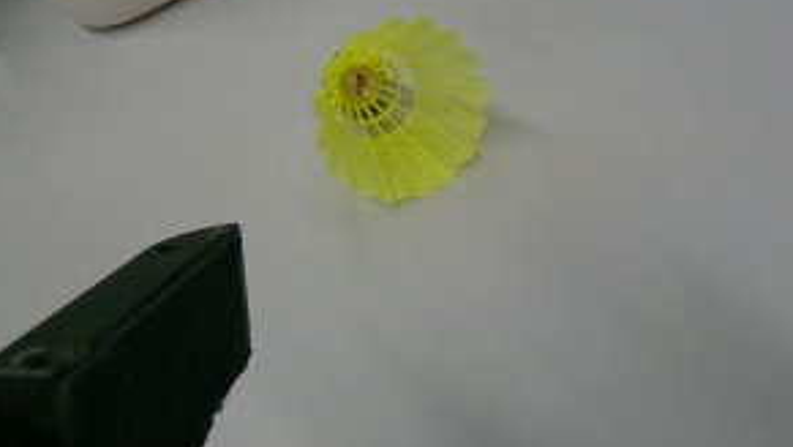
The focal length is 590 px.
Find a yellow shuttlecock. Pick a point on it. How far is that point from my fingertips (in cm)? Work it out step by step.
Where the fingertips would meet: at (522, 233), depth ≈ 11.2 cm
Yellow shuttlecock: at (399, 102), depth ≈ 24.2 cm
Ahead = object depth - fingertip depth = 24.2 - 11.2 = 13.0 cm
Right of the fingertips ≈ -4.0 cm
Down from the fingertips ≈ -4.6 cm
Total distance = √(ahead² + right² + down²) = √(13.0² + (-4.0)² + (-4.6)²) = 14.4 cm
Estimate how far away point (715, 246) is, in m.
0.181
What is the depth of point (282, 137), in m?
0.258
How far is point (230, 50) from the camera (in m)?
0.318
